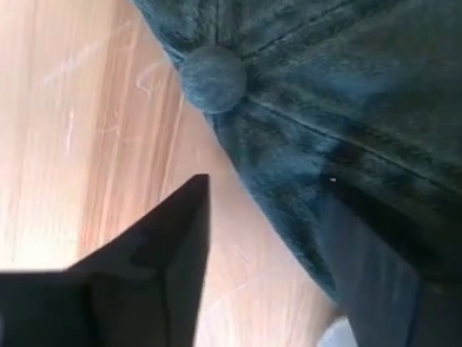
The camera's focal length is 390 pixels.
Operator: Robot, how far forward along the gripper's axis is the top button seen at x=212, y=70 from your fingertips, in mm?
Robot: 5 mm
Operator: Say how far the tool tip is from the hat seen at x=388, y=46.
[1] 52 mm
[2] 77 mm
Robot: [1]
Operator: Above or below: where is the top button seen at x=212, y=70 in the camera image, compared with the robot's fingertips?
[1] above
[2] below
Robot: [1]
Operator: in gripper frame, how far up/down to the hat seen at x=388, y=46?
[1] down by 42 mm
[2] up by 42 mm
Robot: [2]
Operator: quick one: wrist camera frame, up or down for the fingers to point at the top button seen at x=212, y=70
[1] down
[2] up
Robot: [2]
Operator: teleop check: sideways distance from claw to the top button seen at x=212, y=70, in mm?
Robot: Left by 15 mm
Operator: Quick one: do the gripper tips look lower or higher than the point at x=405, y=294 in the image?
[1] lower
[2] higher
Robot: [2]
